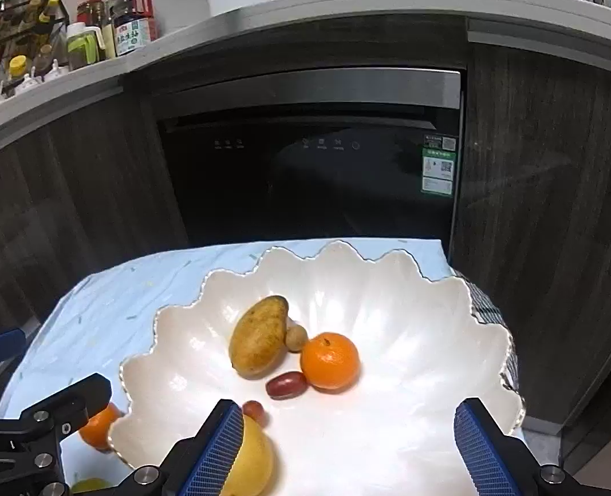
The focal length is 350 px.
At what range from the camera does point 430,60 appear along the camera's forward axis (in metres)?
0.37

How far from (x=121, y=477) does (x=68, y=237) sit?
527 mm

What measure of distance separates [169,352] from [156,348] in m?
0.01

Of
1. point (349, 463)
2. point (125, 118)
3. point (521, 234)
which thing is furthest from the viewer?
point (125, 118)

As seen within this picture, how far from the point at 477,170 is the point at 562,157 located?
0.12 m

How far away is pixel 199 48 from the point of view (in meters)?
0.53

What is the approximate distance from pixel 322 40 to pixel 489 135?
25.4cm

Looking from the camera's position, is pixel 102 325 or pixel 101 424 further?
pixel 102 325

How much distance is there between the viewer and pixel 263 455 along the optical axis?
184 millimetres

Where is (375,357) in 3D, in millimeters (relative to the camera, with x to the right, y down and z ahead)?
(59, 93, 286)

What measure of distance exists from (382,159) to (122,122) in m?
0.54

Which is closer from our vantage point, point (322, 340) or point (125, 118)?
point (322, 340)

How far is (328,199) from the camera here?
56.6cm

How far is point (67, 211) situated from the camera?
57.5cm

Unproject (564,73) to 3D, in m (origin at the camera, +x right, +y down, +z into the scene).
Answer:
(0.281, -0.220, 0.288)

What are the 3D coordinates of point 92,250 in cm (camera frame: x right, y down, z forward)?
(-44.4, -1.3, 64.0)

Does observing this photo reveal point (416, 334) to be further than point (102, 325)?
No

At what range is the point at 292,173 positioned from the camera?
0.57m

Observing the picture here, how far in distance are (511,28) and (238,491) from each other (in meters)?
0.50

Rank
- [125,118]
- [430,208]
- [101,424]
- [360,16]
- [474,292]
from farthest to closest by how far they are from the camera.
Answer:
1. [125,118]
2. [430,208]
3. [360,16]
4. [474,292]
5. [101,424]

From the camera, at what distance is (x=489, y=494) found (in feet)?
0.22

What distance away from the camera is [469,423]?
0.09 meters

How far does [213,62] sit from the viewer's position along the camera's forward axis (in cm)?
53.0
